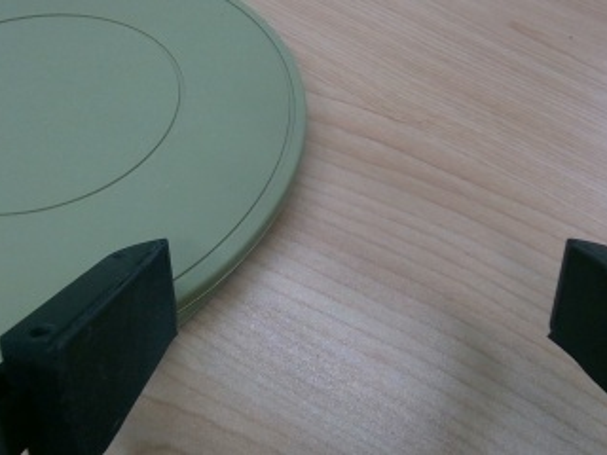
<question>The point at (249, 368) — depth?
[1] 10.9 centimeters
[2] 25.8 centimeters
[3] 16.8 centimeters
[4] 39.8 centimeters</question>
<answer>1</answer>
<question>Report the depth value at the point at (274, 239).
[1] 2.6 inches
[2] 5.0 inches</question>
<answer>2</answer>
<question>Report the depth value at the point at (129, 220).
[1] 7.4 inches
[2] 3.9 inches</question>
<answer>2</answer>
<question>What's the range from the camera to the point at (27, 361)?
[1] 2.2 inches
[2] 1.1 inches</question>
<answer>1</answer>
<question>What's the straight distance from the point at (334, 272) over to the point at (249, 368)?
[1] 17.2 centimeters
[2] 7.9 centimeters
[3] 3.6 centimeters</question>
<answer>3</answer>
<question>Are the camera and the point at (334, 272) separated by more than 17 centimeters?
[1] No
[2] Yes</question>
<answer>1</answer>
